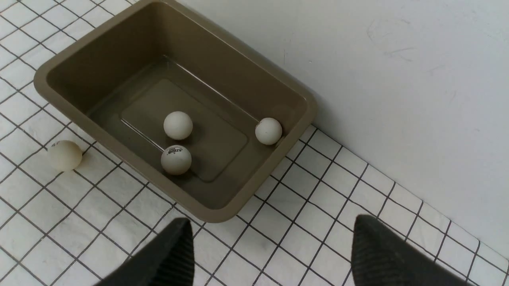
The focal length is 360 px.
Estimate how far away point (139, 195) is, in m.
0.482
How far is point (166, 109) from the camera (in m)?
0.551
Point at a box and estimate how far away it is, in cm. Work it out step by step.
Position in the image: (119, 51)
Endpoints: (92, 31), (273, 169)
Span in the image = sqrt((273 - 92)**2 + (169 - 31)**2) = 228 px
Physical span ~ 30.7 cm
Depth = focal length * physical span / span in the image = 360 * 30.7 / 228 = 48.5 cm
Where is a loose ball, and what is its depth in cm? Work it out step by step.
Position in the image: (65, 155)
Endpoints: (56, 141), (73, 169)
Span in the image = sqrt((73 - 56)**2 + (169 - 141)**2) = 33 px
Physical span ~ 4.1 cm
Depth = focal length * physical span / span in the image = 360 * 4.1 / 33 = 44.7 cm
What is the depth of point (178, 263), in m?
0.099
